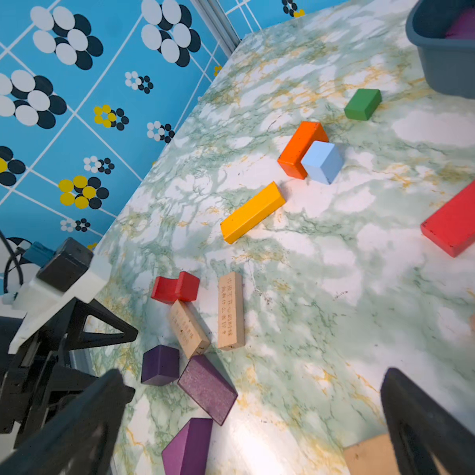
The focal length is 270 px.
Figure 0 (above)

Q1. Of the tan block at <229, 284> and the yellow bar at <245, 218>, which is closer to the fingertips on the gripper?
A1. The tan block.

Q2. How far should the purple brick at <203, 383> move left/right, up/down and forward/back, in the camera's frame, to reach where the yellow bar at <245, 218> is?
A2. Right 4.1 cm, then up 15.1 cm, then forward 7.2 cm.

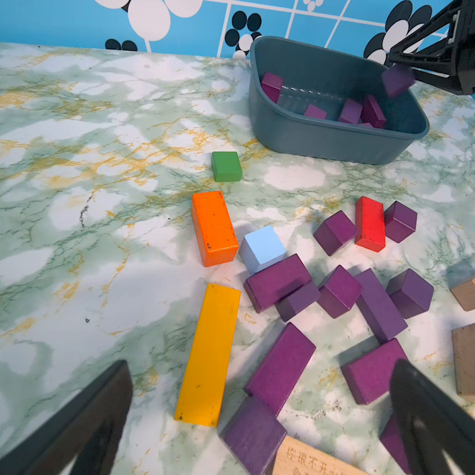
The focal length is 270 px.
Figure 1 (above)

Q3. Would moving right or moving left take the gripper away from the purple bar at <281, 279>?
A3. Left.

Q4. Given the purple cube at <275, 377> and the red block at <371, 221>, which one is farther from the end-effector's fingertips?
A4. The red block.

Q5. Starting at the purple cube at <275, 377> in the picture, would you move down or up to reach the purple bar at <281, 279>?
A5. Up.

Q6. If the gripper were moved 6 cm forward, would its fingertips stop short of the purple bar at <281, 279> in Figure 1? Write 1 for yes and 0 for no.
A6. 1

